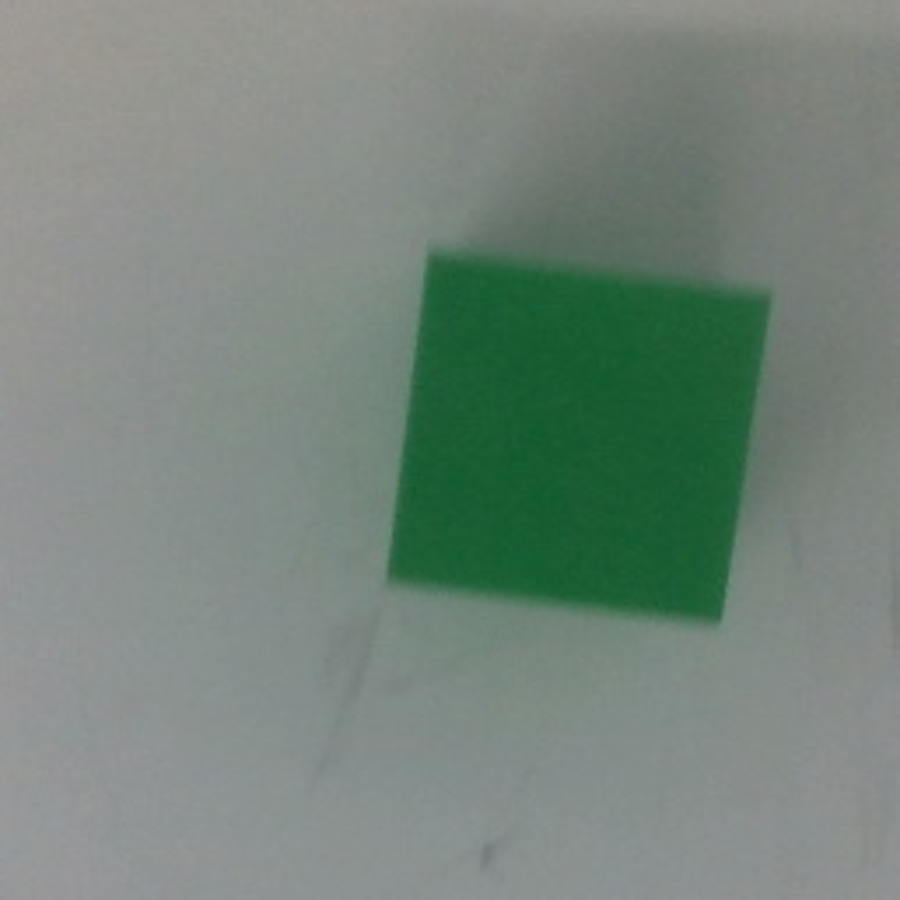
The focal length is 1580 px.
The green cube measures 1.9 inches across.
